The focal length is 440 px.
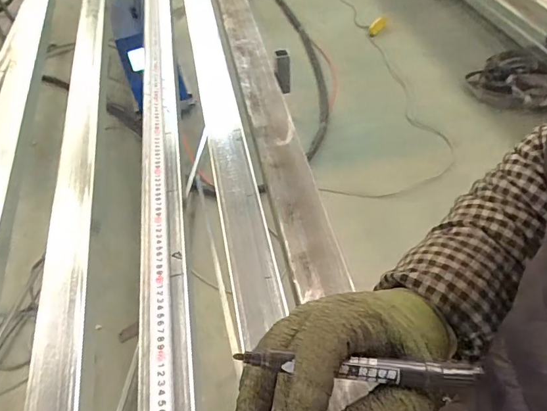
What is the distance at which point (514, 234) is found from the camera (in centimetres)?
35.2

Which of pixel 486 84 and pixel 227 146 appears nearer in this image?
pixel 227 146

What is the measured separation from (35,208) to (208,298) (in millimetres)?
889

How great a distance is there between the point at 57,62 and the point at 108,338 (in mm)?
1570

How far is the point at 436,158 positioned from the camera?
180.7 cm

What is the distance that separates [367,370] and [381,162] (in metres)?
1.580

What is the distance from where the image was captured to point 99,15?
3.399ft

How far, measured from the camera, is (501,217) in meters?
0.361

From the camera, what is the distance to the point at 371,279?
1570mm

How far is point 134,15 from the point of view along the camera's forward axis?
193.4 centimetres

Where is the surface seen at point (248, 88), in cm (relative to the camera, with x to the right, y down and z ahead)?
(-5.1, -24.0, 89.3)

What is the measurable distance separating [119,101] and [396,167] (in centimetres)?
140.6

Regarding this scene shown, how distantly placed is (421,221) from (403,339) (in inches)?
58.49

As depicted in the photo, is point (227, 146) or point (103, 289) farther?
point (103, 289)

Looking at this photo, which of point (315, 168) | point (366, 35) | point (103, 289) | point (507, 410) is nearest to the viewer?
point (507, 410)

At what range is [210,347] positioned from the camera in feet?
4.665

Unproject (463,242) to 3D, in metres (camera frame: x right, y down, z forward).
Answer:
(0.148, 0.029, 0.350)

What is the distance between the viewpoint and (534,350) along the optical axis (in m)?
0.238

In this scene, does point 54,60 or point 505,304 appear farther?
point 54,60

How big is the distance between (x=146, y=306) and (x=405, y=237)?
1312 mm

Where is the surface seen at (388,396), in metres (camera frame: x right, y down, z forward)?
(0.066, 0.110, 0.256)

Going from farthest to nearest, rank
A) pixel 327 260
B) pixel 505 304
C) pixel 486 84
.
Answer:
pixel 486 84 → pixel 327 260 → pixel 505 304

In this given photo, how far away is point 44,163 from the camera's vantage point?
194.2 centimetres
